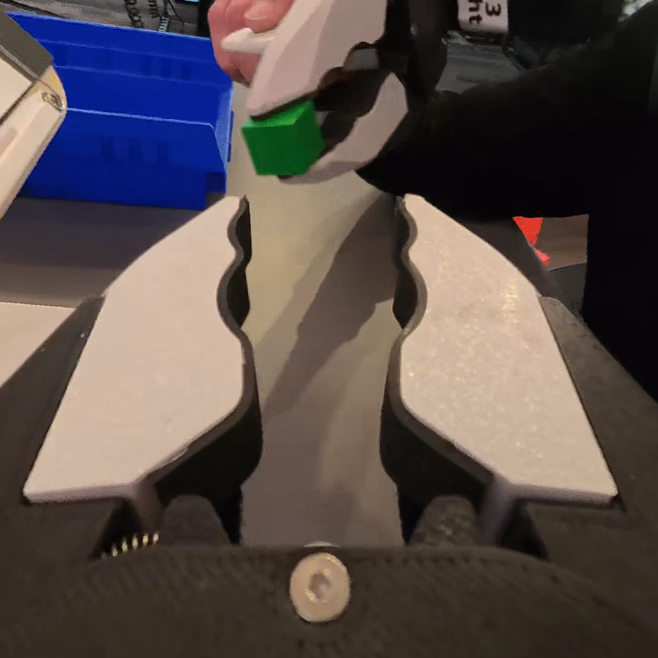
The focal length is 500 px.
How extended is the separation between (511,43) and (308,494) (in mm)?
4063

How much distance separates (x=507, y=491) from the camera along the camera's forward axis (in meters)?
0.066

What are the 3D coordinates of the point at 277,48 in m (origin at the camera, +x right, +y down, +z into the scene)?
(-0.018, -0.100, 0.160)

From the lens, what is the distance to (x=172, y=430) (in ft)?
0.235

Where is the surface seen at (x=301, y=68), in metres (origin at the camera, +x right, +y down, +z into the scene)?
(-0.010, -0.093, 0.161)

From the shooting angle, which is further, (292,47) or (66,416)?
(292,47)

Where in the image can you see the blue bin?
(142,111)

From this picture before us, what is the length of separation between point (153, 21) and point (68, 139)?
3160mm

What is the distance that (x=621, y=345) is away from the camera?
429mm

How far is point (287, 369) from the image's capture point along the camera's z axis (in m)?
0.378

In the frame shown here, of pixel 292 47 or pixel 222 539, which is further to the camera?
pixel 292 47

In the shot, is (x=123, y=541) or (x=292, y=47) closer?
(x=123, y=541)

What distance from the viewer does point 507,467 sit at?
68mm

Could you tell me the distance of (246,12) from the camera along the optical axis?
7.17 inches

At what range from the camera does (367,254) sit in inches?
18.99

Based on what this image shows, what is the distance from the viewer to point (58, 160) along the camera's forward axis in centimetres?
41.5

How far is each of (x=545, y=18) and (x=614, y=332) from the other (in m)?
0.303

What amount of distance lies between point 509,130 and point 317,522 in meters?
0.368
